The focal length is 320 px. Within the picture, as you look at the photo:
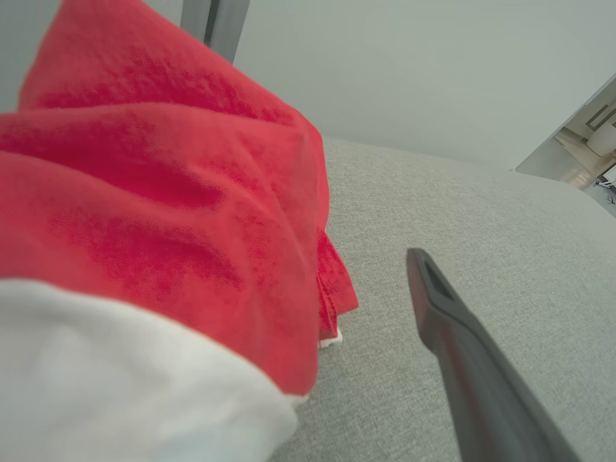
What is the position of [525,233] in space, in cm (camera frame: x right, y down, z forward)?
(25.2, 0.4, 34.4)

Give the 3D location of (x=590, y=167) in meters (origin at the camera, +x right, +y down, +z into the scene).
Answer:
(2.953, -0.663, 2.992)

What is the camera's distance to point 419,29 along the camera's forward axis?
1.693ft

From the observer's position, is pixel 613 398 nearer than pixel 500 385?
No

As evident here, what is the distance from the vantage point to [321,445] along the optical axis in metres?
0.128

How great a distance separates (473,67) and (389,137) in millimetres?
218

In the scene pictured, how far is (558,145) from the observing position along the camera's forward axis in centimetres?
315.2

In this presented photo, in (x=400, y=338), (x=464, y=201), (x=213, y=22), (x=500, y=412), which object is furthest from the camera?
(x=213, y=22)

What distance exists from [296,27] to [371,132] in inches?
10.77

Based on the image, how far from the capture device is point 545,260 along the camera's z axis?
12.70 inches

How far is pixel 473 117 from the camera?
73.2 centimetres

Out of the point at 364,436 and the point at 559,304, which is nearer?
the point at 364,436

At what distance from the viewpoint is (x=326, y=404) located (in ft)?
0.457

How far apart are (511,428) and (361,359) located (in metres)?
0.112

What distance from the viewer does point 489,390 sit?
5.9cm

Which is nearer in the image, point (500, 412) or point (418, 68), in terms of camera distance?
point (500, 412)

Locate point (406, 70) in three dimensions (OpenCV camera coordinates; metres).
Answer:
(0.185, -0.301, 0.573)

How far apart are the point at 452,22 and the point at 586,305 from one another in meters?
0.500

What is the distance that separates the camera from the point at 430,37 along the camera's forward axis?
533mm

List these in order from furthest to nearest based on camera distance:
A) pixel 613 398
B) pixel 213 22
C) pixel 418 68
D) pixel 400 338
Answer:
1. pixel 418 68
2. pixel 213 22
3. pixel 613 398
4. pixel 400 338

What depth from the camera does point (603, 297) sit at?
316mm

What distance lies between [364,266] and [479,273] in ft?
0.406

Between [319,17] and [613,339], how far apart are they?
21.19 inches
